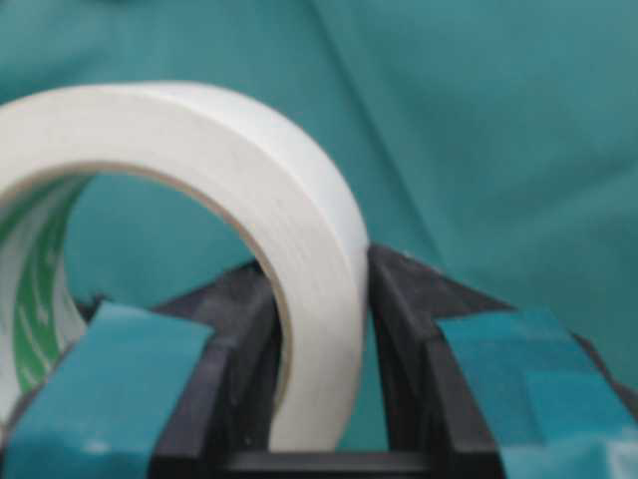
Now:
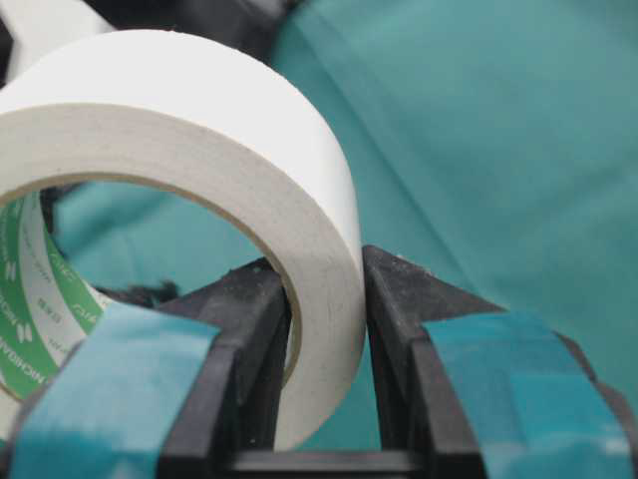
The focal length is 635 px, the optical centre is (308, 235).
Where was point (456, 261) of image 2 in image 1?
[416, 237]
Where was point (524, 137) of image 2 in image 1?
[508, 98]
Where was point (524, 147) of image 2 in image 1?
[507, 111]
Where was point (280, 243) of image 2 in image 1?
moved
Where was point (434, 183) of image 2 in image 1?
[398, 134]
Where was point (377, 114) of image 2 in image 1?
[335, 28]
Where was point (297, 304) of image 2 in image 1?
moved
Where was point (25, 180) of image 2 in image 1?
moved
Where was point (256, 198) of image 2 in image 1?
moved
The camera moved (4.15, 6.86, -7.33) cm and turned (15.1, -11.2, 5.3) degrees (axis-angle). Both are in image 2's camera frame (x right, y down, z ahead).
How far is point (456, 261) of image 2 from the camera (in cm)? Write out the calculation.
Same point in image 1: (416, 237)
Lens distortion: small
Corrected for the turn = (416, 237) rotated by (-15.1, 11.2, -5.3) degrees = (565, 396)
Disparity in y = 396 - 261 = 135 px
Pixels from centre = 396 - 235 = 161 px
Depth = (focal length × move down - pixels from centre × move ahead) / disparity = (635 × 6.86 - 161 × (-7.33)) / 135 = (4356.1 - (-1180.13)) / 135 = 5536.23 / 135 = 41.0 cm
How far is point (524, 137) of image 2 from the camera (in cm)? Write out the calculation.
Same point in image 1: (508, 98)
Lens distortion: small
Corrected for the turn = (508, 98) rotated by (-15.1, 11.2, -5.3) degrees = (641, 239)
Disparity in x = 641 - 524 = 117 px
Pixels from centre = 641 - 308 = 333 px
Depth = (focal length × move right - pixels from centre × move ahead) / disparity = (635 × 4.15 - 333 × (-7.33)) / 117 = (2635.25 - (-2440.89)) / 117 = 5076.14 / 117 = 43.4 cm
